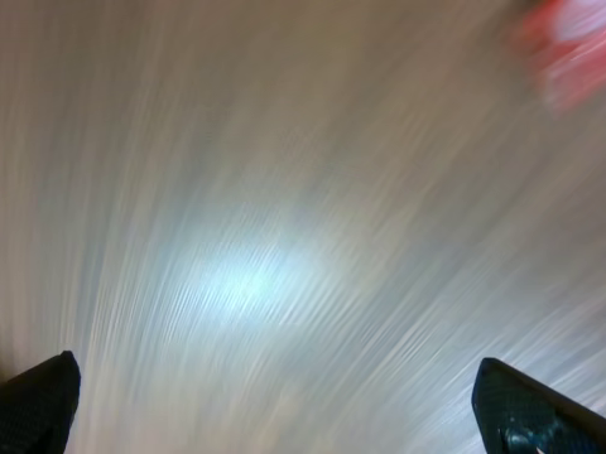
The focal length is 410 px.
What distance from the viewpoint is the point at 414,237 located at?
18.9 centimetres

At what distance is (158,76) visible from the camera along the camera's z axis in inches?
7.22

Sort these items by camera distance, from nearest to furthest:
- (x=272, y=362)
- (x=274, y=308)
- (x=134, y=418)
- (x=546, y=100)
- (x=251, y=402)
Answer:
(x=546, y=100), (x=274, y=308), (x=272, y=362), (x=251, y=402), (x=134, y=418)

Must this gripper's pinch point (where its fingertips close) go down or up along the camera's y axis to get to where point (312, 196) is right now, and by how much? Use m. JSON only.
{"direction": "up", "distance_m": 0.049}

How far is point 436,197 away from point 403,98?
0.04 meters

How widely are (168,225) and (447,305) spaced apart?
0.15m

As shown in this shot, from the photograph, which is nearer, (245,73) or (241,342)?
(245,73)

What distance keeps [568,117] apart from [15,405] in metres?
0.18

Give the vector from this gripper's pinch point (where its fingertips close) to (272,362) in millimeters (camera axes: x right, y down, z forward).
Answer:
(-13, 48, 155)

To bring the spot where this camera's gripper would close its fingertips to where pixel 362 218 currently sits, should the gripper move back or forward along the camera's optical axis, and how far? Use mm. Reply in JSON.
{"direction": "forward", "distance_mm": 97}

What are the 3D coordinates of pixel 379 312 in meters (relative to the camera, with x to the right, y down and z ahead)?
(0.039, 0.044, 0.213)

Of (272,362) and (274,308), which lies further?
(272,362)

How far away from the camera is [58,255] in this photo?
0.837 ft

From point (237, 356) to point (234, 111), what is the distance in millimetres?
152

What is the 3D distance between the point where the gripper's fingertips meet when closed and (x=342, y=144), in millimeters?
111

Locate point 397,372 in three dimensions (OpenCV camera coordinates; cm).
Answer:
(5.1, 8.0, 22.8)

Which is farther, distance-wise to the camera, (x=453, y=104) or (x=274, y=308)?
(x=274, y=308)

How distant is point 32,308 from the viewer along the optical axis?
0.29m

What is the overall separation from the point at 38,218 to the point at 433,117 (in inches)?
9.23

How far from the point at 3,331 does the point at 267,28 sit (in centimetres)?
31.7

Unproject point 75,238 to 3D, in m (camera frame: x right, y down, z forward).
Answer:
(-0.141, 0.007, 0.245)

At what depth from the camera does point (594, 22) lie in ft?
0.46

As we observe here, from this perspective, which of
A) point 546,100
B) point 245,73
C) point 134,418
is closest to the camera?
point 546,100

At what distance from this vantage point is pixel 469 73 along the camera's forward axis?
0.15 metres

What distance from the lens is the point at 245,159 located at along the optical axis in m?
0.19

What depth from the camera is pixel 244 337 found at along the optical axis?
246mm

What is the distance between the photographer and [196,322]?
0.822 ft
